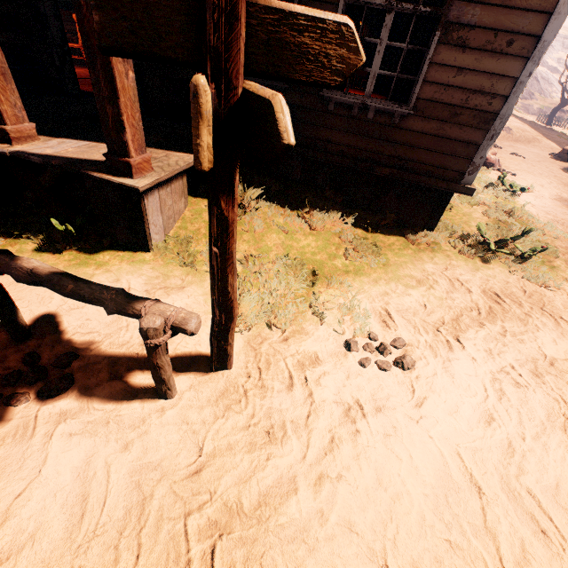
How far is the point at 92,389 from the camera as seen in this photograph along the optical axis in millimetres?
2338

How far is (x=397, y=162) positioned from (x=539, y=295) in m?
3.05

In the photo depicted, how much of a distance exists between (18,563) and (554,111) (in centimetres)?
4366

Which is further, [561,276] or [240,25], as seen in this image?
[561,276]

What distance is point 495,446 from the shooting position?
2.46m

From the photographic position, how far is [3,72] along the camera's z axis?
3172mm

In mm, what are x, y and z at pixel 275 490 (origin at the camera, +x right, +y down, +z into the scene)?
(-59, 1453, 2000)

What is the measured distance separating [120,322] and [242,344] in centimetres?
126

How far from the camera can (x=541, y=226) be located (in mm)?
6676

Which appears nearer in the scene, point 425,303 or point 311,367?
point 311,367

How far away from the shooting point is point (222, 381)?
2.56 metres

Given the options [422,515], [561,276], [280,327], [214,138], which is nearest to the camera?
[214,138]

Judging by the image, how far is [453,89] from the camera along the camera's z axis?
4.12 m

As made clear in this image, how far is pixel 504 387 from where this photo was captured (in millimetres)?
2947

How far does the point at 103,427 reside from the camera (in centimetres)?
213

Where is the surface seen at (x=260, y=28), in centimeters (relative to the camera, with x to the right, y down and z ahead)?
(-10, -112, 124)

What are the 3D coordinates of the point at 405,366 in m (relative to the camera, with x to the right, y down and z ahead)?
(1.24, 0.84, 2.91)

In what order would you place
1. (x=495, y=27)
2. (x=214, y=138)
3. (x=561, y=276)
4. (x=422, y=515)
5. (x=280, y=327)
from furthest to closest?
(x=561, y=276)
(x=495, y=27)
(x=280, y=327)
(x=422, y=515)
(x=214, y=138)

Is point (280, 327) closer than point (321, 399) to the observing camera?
No

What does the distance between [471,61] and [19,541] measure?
21.4 feet

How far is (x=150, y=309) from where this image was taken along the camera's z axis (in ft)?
6.27

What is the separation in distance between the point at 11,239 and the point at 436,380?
5294 mm

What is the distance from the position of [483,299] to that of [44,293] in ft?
18.2
